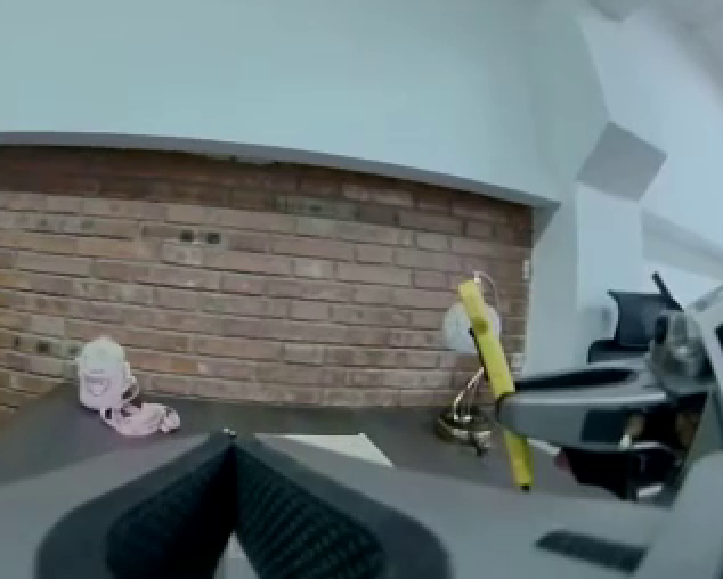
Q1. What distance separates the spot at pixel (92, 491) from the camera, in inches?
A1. It's 2.0 in away.

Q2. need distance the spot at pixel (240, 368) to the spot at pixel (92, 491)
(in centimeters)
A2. I get 88.0 cm.

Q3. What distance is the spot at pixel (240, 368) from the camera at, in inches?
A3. The depth is 34.4 in.

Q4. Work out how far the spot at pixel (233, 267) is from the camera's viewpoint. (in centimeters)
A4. Roughly 86.5 cm.

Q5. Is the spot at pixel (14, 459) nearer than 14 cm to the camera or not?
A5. No

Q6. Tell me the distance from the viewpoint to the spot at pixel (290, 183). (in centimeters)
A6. Roughly 92.6 cm from the viewpoint.

